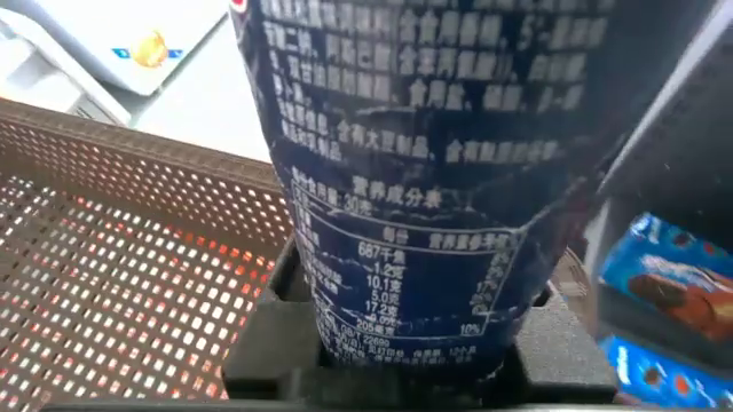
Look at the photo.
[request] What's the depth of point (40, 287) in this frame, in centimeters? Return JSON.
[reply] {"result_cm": 29.7}
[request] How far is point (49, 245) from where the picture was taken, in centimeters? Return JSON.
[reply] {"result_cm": 31.3}
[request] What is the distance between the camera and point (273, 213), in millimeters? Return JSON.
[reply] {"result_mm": 245}
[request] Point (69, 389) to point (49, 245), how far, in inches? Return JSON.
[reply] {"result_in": 5.0}
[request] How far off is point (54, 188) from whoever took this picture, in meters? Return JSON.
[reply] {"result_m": 0.341}
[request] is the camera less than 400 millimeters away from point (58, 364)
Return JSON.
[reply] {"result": true}
